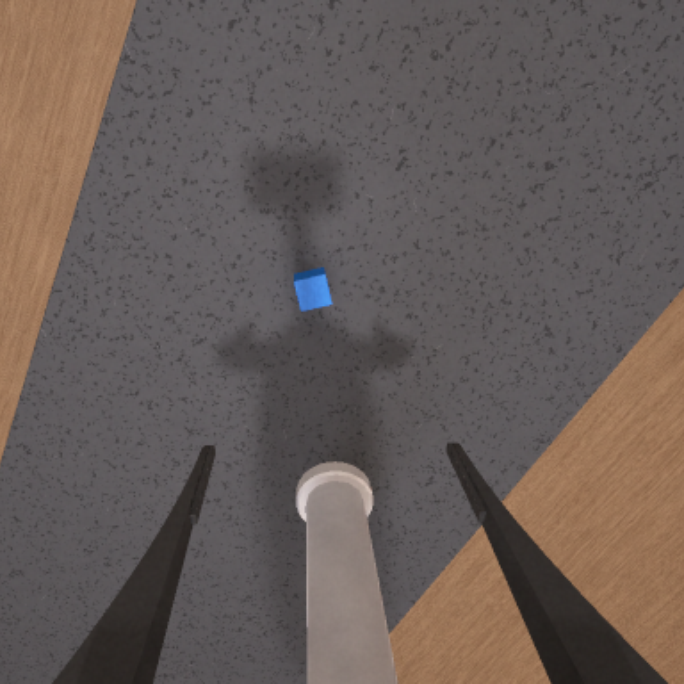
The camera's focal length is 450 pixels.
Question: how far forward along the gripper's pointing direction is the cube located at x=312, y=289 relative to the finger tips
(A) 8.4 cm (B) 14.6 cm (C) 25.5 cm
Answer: (C) 25.5 cm

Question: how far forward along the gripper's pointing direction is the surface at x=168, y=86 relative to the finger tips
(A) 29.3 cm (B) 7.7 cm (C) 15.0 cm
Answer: (A) 29.3 cm

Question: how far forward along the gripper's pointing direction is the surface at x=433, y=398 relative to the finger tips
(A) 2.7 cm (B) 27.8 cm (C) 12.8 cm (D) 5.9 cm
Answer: (B) 27.8 cm

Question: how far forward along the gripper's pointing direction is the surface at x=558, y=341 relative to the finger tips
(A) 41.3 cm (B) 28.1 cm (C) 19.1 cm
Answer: (B) 28.1 cm

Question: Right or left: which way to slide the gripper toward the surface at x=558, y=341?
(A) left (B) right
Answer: (B) right

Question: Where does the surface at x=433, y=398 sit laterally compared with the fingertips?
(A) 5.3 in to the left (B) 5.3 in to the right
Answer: (B) 5.3 in to the right

